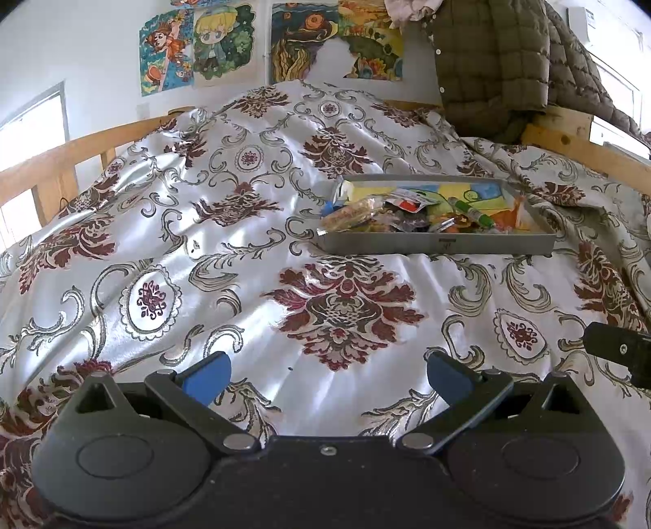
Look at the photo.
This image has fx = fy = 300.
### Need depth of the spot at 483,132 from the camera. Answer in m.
0.762 meters.

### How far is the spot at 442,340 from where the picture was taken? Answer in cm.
27.3 centimeters.

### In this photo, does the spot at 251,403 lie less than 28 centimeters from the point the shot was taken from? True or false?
True.

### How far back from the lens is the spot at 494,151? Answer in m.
0.636 meters.

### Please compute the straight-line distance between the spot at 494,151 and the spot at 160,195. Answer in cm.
74.4 centimeters.

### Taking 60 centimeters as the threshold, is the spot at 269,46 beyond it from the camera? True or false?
True.

